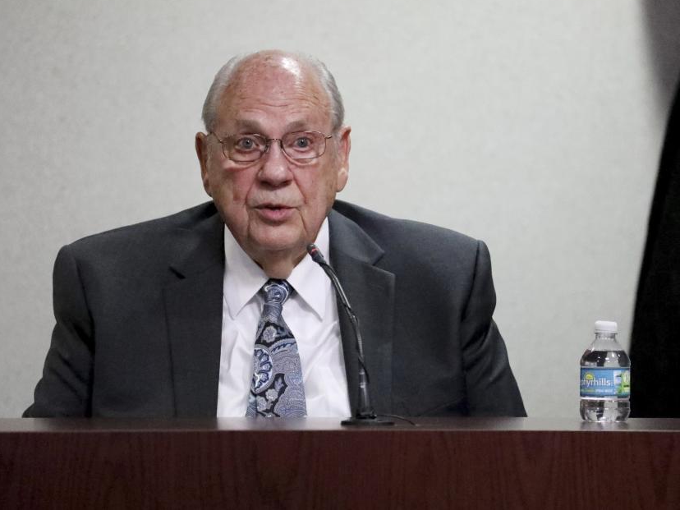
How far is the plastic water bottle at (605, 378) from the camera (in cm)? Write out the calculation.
Opposite edges: (605, 320), (605, 423)
Real span ≈ 11.0 cm
Span in the image = 423 - 320 = 103 px
Focal length ≈ 4760 px
Distance from the camera = focal length × real span / span in the image = 4760 × 11.0 / 103 = 508.3 cm
